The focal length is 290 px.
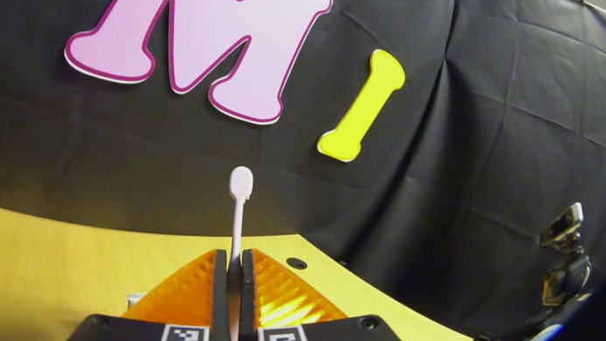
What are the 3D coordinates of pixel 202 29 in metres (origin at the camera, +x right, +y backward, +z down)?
(-0.125, -0.305, -0.208)

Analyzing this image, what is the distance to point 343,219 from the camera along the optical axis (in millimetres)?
831

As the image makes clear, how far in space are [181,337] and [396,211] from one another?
92.0 cm

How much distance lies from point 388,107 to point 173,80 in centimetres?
54.6

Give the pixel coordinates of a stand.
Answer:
[573, 272]

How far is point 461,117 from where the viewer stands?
0.85 meters

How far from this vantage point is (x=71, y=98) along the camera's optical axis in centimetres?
24.6

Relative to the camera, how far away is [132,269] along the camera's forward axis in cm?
35.9

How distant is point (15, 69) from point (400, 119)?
2.786 feet

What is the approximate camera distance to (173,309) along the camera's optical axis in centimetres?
8.0

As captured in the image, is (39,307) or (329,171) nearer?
(39,307)

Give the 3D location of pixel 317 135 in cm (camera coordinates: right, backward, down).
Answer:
(3.1, -56.3, -7.9)

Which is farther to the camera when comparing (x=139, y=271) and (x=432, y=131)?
(x=432, y=131)

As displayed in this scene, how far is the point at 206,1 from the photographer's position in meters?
0.29

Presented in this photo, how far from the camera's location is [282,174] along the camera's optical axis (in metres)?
0.56

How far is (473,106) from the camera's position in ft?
2.70

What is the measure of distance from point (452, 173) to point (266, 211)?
0.66m

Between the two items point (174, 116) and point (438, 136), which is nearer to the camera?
point (174, 116)
